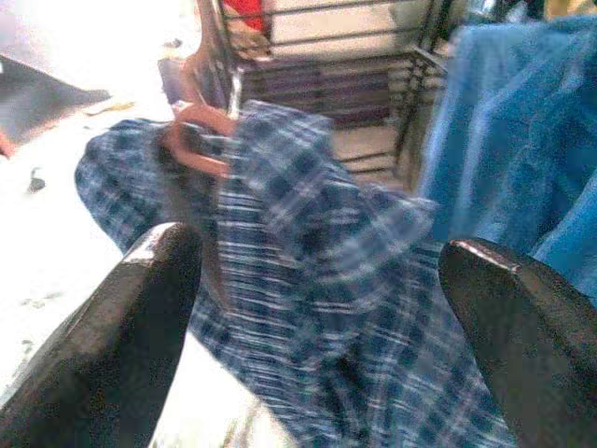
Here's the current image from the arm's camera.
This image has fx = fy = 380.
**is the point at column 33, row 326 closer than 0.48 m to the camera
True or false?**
False

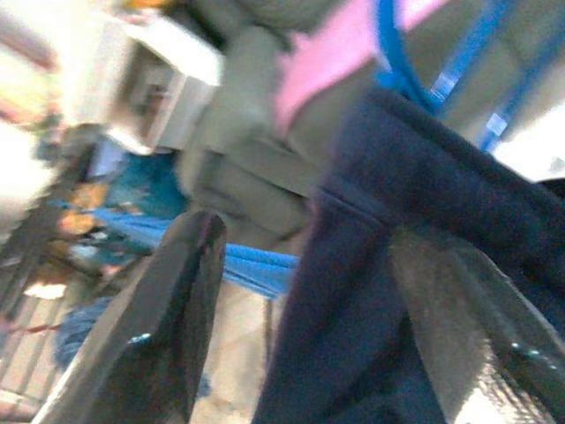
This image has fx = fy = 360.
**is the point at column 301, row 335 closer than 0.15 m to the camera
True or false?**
True

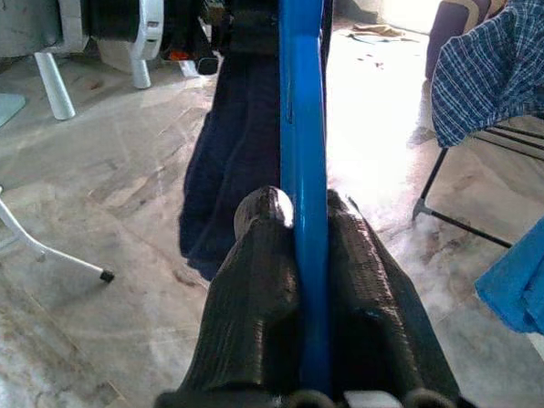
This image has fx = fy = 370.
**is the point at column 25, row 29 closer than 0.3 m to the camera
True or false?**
True

